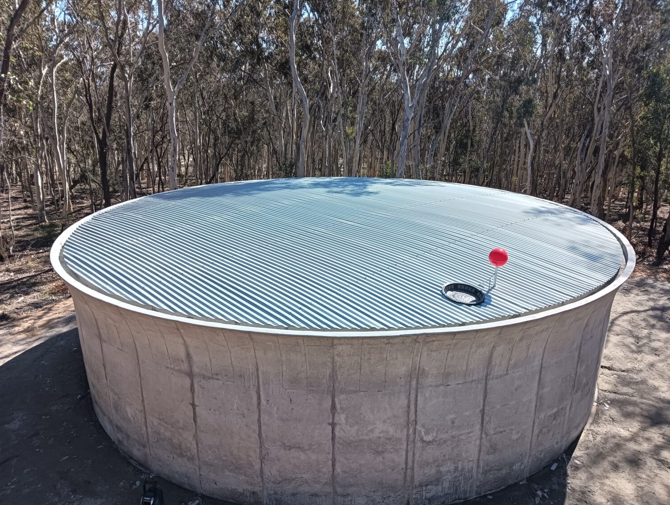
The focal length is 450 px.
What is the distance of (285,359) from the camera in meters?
5.39

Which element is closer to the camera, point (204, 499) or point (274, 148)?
point (204, 499)

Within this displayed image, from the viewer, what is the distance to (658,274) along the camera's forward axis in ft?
51.4

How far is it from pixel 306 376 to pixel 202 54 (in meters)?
22.8

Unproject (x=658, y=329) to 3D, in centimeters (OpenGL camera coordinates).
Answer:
(824, -195, -1148)

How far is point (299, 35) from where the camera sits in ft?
75.1

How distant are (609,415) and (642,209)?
23.2 meters

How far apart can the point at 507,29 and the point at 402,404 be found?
83.3 feet

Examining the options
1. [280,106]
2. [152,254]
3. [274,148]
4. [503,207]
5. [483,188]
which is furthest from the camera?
[274,148]

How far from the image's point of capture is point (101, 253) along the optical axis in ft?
24.6

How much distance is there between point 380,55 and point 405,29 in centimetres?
424

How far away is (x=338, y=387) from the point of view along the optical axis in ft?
18.0

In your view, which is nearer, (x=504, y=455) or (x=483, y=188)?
(x=504, y=455)

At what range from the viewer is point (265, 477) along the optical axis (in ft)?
19.4

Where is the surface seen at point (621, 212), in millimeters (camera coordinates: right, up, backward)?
(16800, 2355, -26527)

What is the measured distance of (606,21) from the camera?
65.2 ft

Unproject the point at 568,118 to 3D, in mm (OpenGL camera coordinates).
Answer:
(14917, 8536, -28945)

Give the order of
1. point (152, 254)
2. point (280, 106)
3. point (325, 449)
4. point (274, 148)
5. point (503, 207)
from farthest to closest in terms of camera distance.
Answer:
point (274, 148) → point (280, 106) → point (503, 207) → point (152, 254) → point (325, 449)

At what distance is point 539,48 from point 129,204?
2346 centimetres

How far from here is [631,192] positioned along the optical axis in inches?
756

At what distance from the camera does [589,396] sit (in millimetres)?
7549

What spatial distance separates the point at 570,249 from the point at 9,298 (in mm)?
14238

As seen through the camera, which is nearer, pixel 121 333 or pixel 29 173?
pixel 121 333
